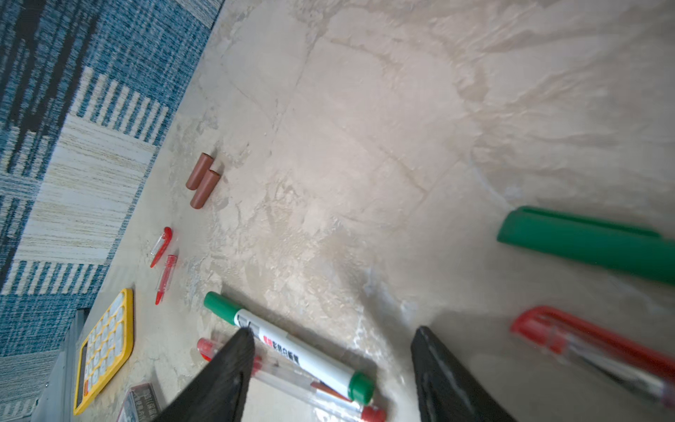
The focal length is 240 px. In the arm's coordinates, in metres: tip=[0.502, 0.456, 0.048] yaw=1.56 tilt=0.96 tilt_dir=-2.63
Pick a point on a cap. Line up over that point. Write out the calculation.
Cap: at (362, 387)
Going straight down, the gripper lands at: (362, 334)
Gap right in the image ≈ 0.003 m
Gap up in the image ≈ -0.018 m
Image right, in the arm's axes = (cos(yaw), sin(yaw)) = (cos(1.56), sin(1.56)) = (0.011, 1.000)
Image up, in the arm's axes = (-sin(yaw), cos(yaw)) = (-1.000, 0.011)
Move = gap right · image right + gap up · image up = 0.003 · (0.011, 1.000) + (-0.018) · (-1.000, 0.011) = (0.018, 0.003) m
New position = tip + move = (0.502, 0.456) + (0.018, 0.003) = (0.520, 0.459) m
Length of the move = √(0.018² + 0.003²) = 0.018 m
Lined up before moving (within 0.02 m)? 0.018 < 0.02, so yes
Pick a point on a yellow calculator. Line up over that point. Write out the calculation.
Yellow calculator: at (106, 347)
Going straight down, the gripper lands at: (362, 334)
Gap right in the image ≈ -0.351 m
Gap up in the image ≈ -0.040 m
Image right, in the arm's axes = (cos(yaw), sin(yaw)) = (cos(1.56), sin(1.56)) = (0.011, 1.000)
Image up, in the arm's axes = (-sin(yaw), cos(yaw)) = (-1.000, 0.011)
Move = gap right · image right + gap up · image up = -0.351 · (0.011, 1.000) + (-0.040) · (-1.000, 0.011) = (0.036, -0.351) m
New position = tip + move = (0.502, 0.456) + (0.036, -0.351) = (0.538, 0.105) m
Length of the move = √(0.036² + (-0.351)²) = 0.353 m
Lined up before moving (within 0.02 m)? 0.353 ≥ 0.02, so no
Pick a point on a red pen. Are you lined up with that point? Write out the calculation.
Red pen: at (165, 280)
Going straight down, the gripper lands at: (362, 334)
Gap right in the image ≈ -0.234 m
Gap up in the image ≈ 0.030 m
Image right, in the arm's axes = (cos(yaw), sin(yaw)) = (cos(1.56), sin(1.56)) = (0.011, 1.000)
Image up, in the arm's axes = (-sin(yaw), cos(yaw)) = (-1.000, 0.011)
Move = gap right · image right + gap up · image up = -0.234 · (0.011, 1.000) + 0.030 · (-1.000, 0.011) = (-0.033, -0.234) m
New position = tip + move = (0.502, 0.456) + (-0.033, -0.234) = (0.469, 0.222) m
Length of the move = √((-0.033)² + (-0.234)²) = 0.236 m
Lined up (within 0.02 m)? 0.236 ≥ 0.02, so no
